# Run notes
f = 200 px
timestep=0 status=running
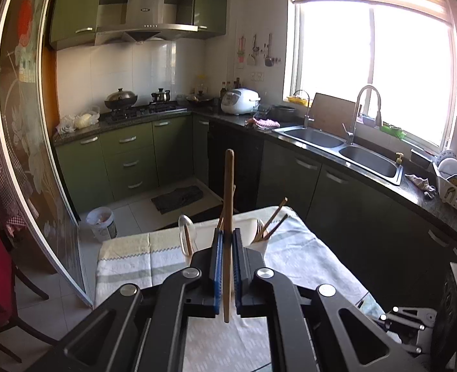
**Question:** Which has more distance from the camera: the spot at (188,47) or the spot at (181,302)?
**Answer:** The spot at (188,47)

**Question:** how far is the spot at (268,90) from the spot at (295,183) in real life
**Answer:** 1.03 metres

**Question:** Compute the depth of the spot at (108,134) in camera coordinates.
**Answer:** 1.34 metres

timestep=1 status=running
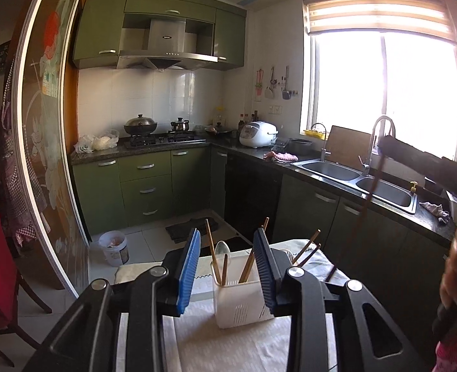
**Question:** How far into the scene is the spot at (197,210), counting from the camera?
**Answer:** 2.03 metres

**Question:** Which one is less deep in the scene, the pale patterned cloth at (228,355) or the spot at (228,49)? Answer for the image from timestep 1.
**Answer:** The pale patterned cloth at (228,355)

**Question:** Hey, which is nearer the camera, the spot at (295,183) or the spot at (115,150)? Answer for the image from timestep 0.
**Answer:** The spot at (295,183)

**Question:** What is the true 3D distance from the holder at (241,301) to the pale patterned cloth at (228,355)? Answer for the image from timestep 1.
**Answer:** 0.13 metres

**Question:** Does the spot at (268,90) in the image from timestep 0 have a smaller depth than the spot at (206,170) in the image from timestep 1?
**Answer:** Yes

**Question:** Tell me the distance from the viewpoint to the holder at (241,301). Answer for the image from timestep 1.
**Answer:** 0.28 metres

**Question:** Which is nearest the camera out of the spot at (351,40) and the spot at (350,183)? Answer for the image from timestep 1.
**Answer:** The spot at (350,183)

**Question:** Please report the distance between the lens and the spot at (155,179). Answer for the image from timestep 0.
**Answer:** 1.81 metres

